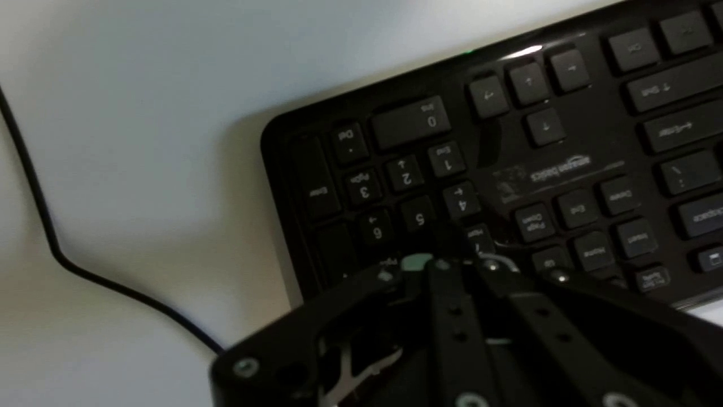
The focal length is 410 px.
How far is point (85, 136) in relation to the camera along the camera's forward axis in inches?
7.85

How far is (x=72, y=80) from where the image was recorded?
7.86 inches

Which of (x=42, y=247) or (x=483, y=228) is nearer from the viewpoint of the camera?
(x=483, y=228)

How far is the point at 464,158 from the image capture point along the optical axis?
7.14 inches

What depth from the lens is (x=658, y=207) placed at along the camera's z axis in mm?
179

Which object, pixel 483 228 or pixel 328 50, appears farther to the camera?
pixel 328 50

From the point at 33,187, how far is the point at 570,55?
255 millimetres

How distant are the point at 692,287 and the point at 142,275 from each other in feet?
0.806

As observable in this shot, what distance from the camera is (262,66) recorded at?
0.653ft

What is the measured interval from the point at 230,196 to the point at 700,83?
0.216 metres

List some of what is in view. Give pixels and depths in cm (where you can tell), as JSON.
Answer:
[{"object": "thin black cable", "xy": [57, 255]}, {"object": "keyboard", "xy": [502, 170], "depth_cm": 18.0}]

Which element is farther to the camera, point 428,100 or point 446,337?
point 428,100

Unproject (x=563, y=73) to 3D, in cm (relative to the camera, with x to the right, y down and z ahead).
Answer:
(8.7, -5.7, 18.1)

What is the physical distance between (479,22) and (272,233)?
141mm

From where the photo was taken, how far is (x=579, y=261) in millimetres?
175

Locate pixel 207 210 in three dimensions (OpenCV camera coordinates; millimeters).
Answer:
(-75, 2, 198)

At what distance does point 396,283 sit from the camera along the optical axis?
0.119 m

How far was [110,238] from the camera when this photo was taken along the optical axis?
19.9cm
